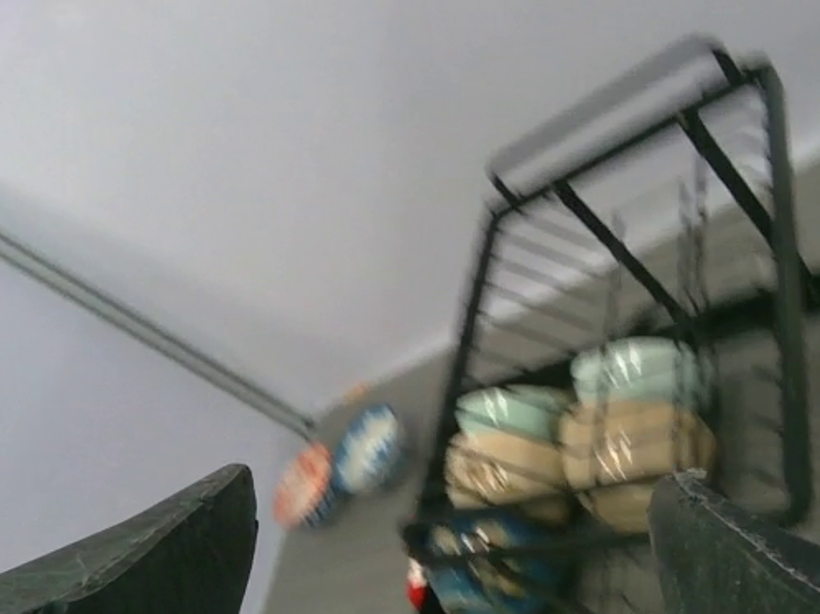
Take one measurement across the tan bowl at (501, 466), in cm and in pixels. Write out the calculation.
Physical span ~ 5.9 cm
Edges: (504, 504), (517, 435)
Apparent span = sqrt((517 - 504)**2 + (504 - 435)**2) = 70 px
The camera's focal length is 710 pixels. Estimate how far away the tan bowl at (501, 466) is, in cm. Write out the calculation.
Distance = focal length * physical span / apparent span = 710 * 5.9 / 70 = 59.8 cm
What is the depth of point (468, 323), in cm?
44.8
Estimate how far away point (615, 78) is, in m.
0.65
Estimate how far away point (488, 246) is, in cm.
48.8
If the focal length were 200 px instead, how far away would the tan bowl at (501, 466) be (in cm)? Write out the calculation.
Distance = focal length * physical span / apparent span = 200 * 5.9 / 70 = 16.9 cm
